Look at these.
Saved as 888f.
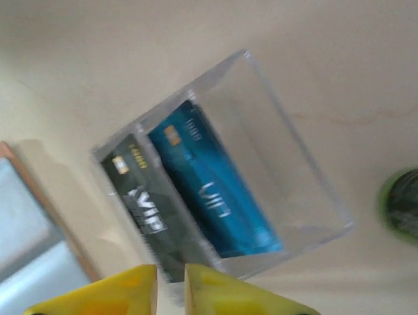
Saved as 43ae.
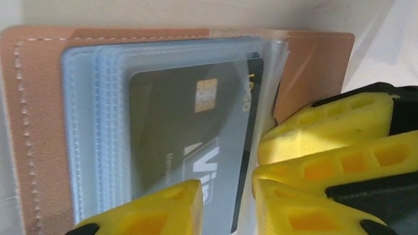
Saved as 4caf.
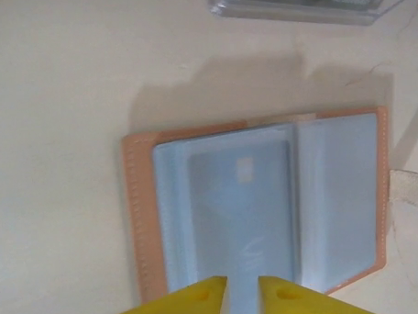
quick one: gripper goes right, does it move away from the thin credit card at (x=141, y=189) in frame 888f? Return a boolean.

true

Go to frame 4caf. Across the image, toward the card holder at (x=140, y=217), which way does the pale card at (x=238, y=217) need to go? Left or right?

left

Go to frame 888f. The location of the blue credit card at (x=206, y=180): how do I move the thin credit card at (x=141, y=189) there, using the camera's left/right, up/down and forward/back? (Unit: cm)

3.6 cm to the right, 0.7 cm up, 1.8 cm back

